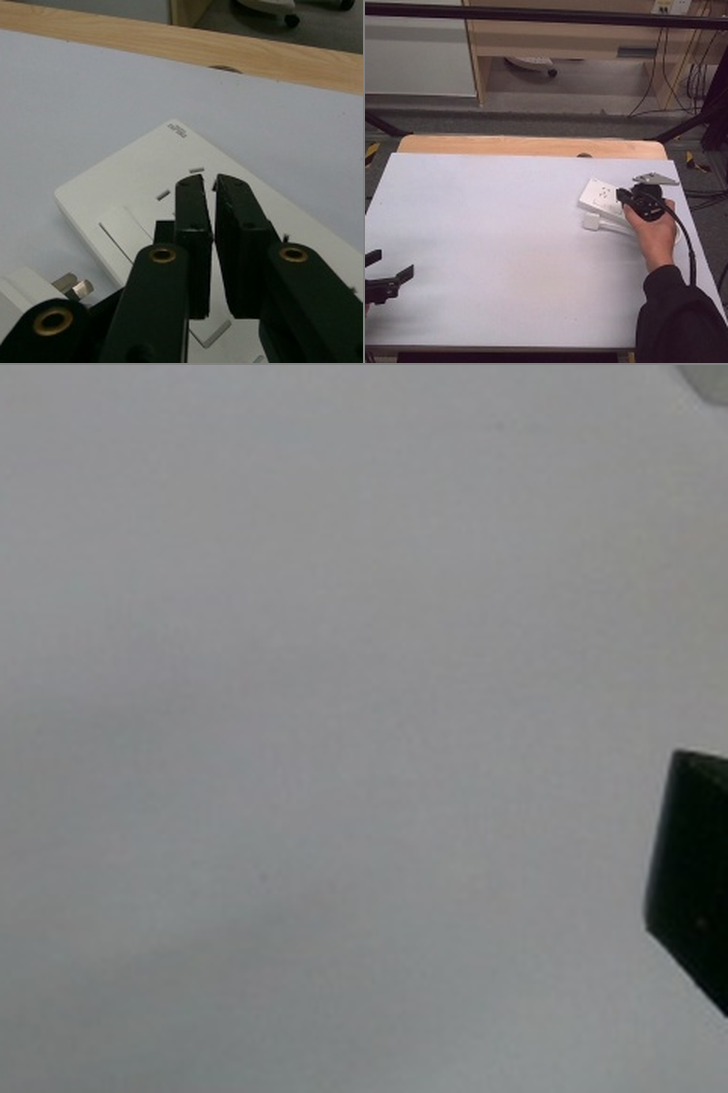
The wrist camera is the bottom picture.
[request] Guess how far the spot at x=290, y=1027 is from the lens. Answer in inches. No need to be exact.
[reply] Close to 6 in.
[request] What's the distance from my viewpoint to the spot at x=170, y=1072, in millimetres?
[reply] Approximately 144 mm.
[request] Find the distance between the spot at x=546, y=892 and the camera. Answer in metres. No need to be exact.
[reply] About 0.20 m.
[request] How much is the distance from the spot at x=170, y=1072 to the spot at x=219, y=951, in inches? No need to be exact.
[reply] roughly 1 in
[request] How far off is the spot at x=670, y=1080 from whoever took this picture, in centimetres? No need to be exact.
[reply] 18 cm.
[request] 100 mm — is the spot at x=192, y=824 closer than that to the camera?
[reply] No.
